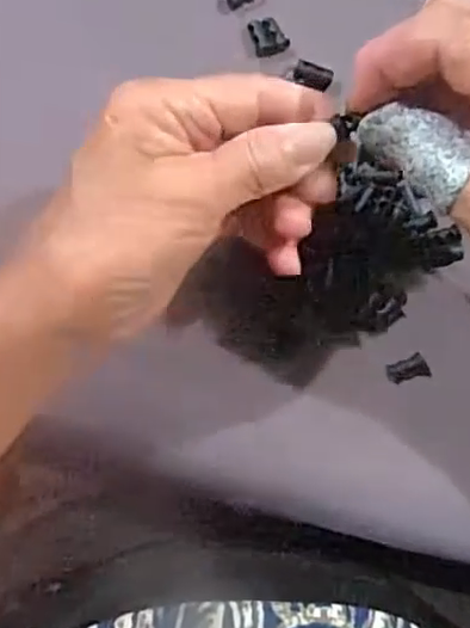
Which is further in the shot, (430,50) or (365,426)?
(365,426)

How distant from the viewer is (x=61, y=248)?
0.222m

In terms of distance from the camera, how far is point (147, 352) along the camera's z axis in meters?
0.313

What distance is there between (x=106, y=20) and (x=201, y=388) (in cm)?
49.3

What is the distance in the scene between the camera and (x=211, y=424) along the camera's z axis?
0.313 m

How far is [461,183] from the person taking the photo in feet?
0.731

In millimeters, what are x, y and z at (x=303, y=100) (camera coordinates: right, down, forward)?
(24, -75, 247)

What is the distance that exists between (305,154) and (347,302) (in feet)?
0.299

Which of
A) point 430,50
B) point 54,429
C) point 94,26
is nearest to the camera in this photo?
point 430,50

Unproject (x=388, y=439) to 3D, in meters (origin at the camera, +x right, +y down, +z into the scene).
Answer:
(0.066, 0.054, 0.309)

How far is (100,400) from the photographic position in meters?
0.307

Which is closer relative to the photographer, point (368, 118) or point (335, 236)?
point (368, 118)

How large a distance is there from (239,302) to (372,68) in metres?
0.124

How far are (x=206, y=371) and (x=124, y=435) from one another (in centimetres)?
4.5

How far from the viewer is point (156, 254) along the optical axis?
0.228 metres

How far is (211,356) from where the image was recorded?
0.316 m

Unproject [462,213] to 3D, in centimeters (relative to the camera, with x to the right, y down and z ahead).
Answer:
(7.3, -3.2, 22.6)

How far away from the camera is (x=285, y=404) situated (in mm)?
314

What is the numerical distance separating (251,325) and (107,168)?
11.5cm

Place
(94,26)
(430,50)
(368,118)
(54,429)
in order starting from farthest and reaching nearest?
(94,26), (54,429), (368,118), (430,50)

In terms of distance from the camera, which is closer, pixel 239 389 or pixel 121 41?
pixel 239 389

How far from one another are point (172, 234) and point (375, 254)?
119mm

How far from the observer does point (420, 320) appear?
31.9 centimetres
